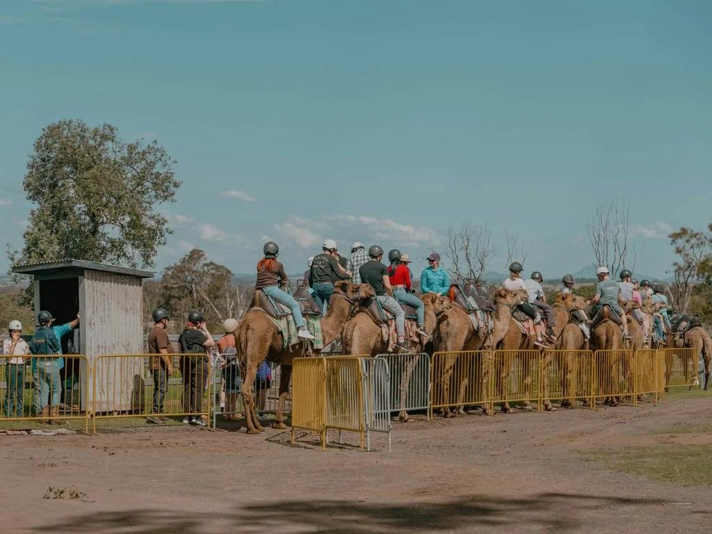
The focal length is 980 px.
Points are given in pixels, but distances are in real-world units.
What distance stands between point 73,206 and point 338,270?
3351 cm

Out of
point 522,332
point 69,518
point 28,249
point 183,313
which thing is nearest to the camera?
point 69,518

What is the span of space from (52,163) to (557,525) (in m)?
46.8

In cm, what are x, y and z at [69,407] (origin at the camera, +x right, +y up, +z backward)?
(-587, -287, -2016)

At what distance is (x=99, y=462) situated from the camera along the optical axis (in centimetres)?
1351

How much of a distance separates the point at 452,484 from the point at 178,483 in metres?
3.22

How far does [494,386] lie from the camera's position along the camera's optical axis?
843 inches

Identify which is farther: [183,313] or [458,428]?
[183,313]

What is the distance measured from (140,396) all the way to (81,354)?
1.56 m

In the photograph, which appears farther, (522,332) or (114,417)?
(522,332)

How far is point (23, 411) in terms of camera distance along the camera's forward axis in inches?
680

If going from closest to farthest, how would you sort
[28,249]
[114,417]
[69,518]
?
[69,518]
[114,417]
[28,249]

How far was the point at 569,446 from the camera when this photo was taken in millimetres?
15492

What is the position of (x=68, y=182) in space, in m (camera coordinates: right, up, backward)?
(-15.05, 4.42, -51.53)

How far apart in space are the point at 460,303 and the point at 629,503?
11406 mm

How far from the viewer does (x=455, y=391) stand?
2084cm

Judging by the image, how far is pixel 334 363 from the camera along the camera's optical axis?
1519cm

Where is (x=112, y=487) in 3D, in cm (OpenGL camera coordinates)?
(-280, -253, -1130)

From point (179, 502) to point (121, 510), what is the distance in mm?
752

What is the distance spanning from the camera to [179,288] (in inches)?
2985

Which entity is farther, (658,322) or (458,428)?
(658,322)

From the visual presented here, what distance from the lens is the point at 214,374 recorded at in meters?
18.6

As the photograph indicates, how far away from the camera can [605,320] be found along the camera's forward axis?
2495 centimetres
